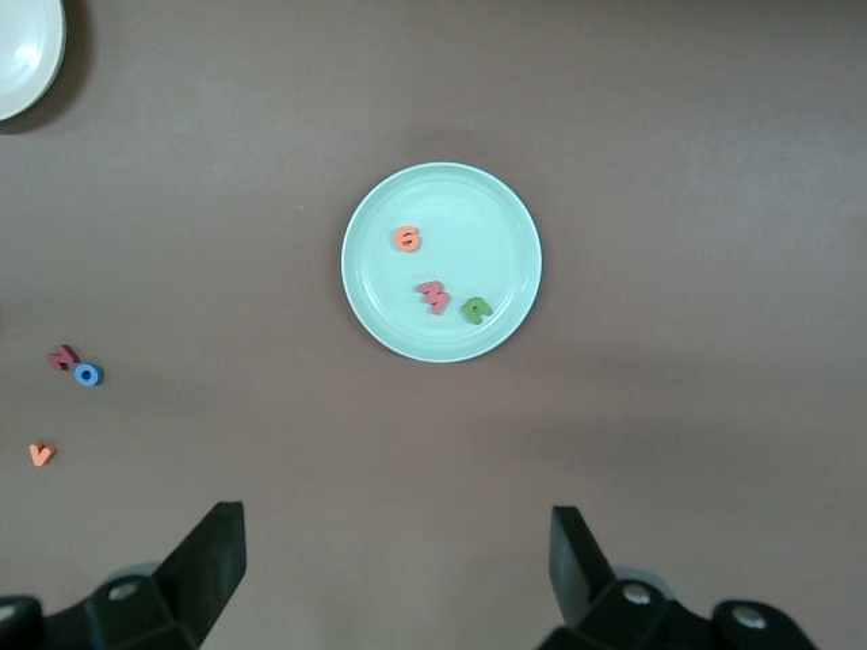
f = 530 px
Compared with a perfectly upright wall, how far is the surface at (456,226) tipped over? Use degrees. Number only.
87
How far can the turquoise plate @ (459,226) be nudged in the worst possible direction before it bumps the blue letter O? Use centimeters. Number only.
28.7
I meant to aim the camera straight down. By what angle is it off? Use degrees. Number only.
11
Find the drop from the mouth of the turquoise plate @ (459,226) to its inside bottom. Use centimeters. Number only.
1.8
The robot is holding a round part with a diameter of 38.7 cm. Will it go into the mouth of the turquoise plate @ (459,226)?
no
